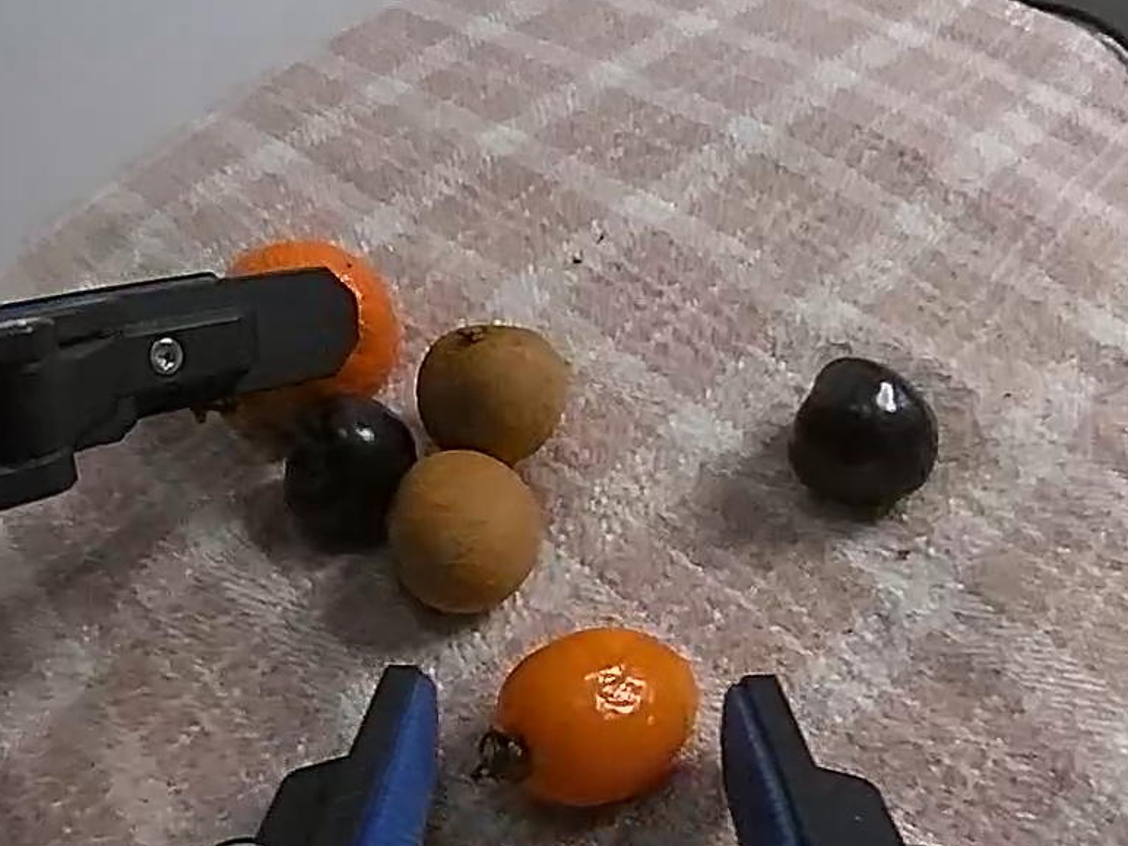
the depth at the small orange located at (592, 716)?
The camera is separated from the small orange located at (592, 716) by 11.5 centimeters.
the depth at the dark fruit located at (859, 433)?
The camera is separated from the dark fruit located at (859, 433) by 14.2 centimeters.
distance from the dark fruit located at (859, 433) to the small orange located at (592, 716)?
A straight line from the dark fruit located at (859, 433) to the small orange located at (592, 716) would be 6.5 centimeters long.
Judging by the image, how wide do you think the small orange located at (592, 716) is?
The small orange located at (592, 716) has a width of 2.6 centimeters.
